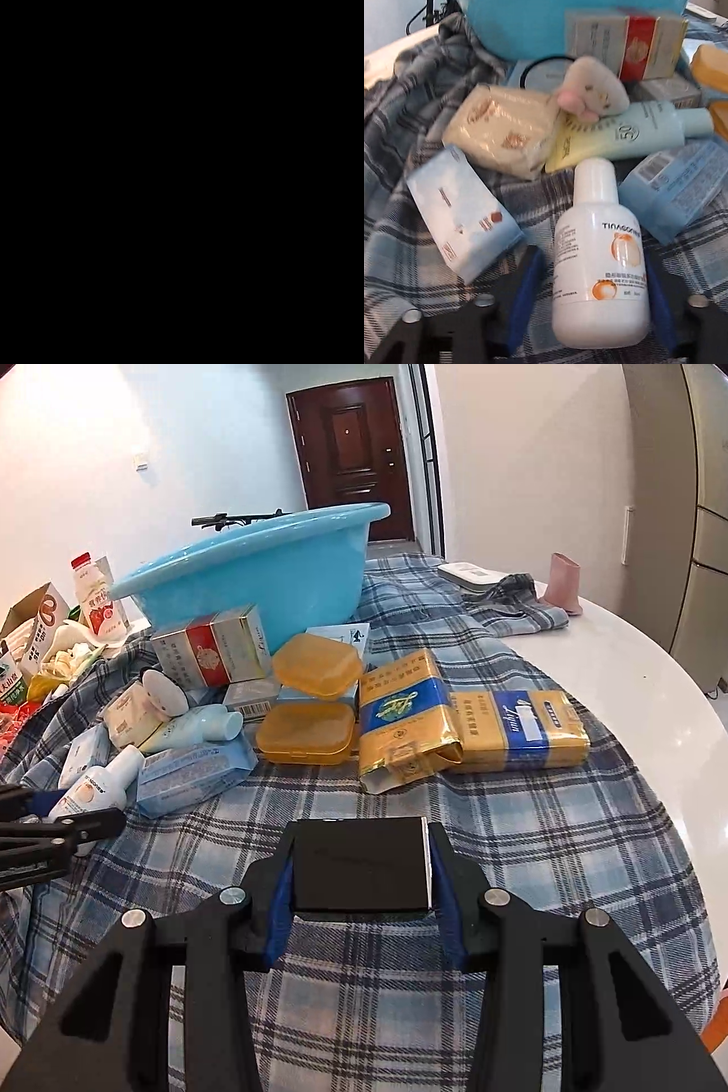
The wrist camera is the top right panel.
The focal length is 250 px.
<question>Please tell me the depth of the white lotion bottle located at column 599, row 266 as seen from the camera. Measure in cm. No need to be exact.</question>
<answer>8 cm.</answer>
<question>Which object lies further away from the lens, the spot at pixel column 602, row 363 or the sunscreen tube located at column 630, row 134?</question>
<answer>The sunscreen tube located at column 630, row 134.</answer>
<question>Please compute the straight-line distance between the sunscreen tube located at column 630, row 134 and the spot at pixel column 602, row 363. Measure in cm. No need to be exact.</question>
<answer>13 cm.</answer>
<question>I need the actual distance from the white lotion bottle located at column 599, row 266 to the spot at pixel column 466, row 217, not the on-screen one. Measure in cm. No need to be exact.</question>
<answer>7 cm.</answer>
